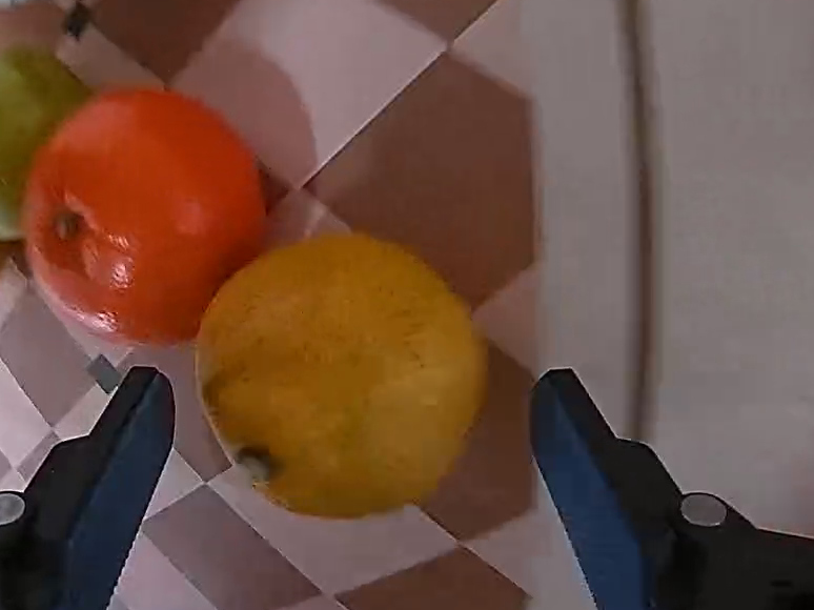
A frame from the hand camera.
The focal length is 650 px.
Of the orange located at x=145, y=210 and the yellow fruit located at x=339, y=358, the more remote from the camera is the orange.
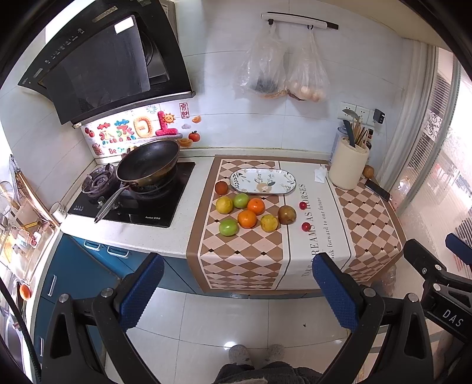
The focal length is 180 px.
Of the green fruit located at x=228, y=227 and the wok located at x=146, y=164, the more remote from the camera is the wok.
